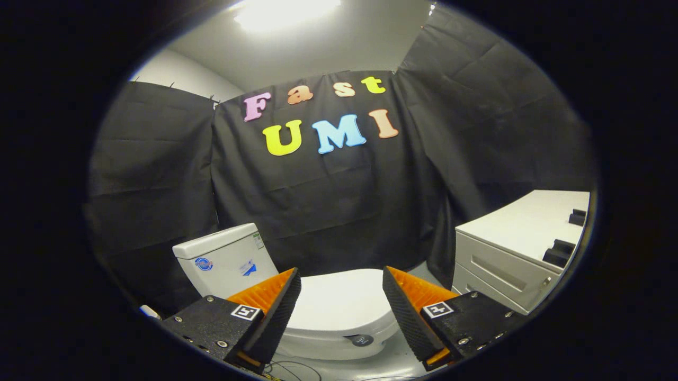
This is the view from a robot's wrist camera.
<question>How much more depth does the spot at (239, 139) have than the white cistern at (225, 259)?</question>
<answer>807mm.</answer>
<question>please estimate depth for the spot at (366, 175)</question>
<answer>Looks like 1240mm.</answer>
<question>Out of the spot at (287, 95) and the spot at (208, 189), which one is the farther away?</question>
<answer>It would be the spot at (287, 95).</answer>
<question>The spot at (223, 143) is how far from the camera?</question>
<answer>I'd estimate 1156mm.</answer>
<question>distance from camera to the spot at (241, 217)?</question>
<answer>It's about 1117mm away.</answer>
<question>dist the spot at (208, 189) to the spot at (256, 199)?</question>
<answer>Roughly 420mm in a straight line.</answer>
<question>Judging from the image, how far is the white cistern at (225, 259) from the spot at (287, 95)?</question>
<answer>roughly 1681mm</answer>
